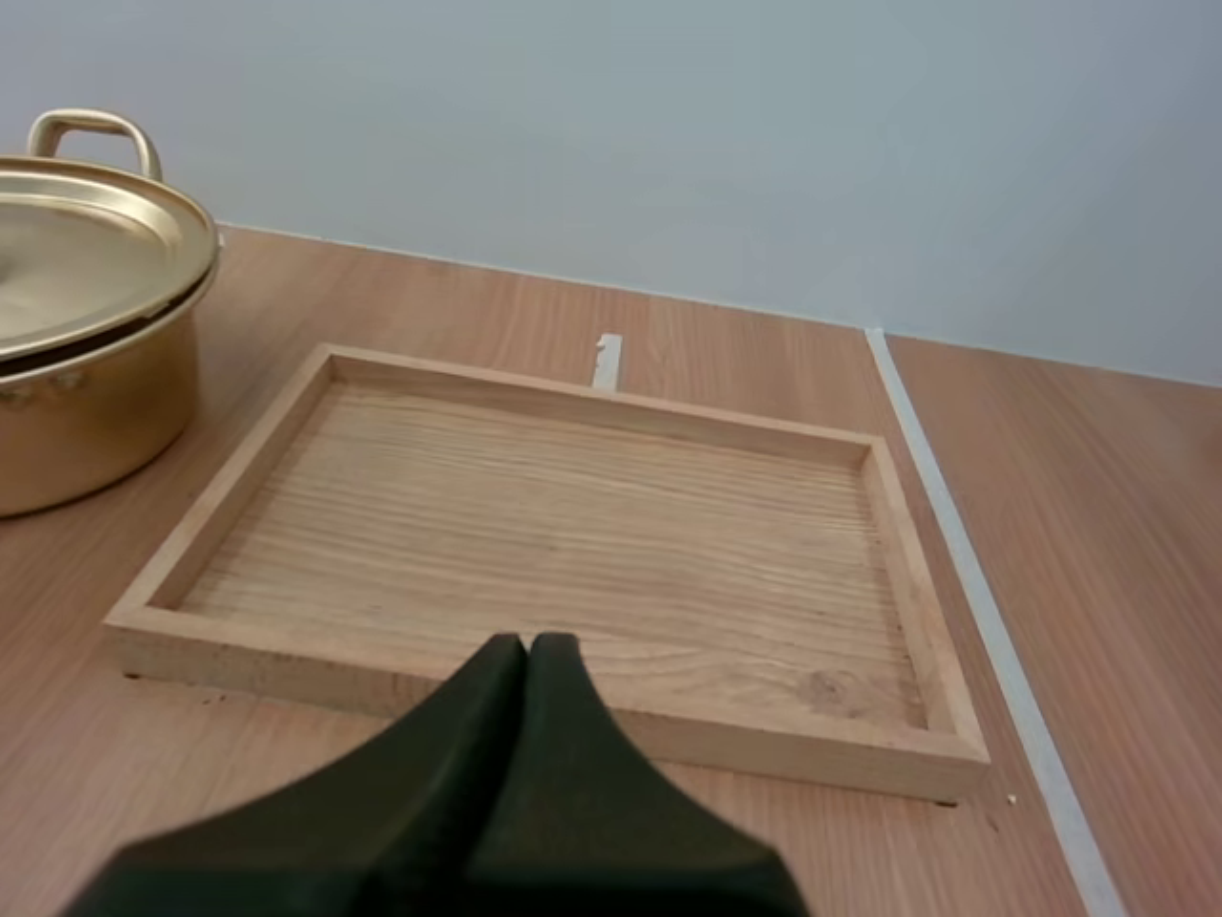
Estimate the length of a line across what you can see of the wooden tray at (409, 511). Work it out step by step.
Actual span ~ 25.8 cm
Edges: (198, 503), (944, 628)
Apparent span = sqrt((944 - 198)**2 + (628 - 503)**2) = 756 px
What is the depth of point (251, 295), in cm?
40.0
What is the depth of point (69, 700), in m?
0.21
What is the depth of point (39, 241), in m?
0.27
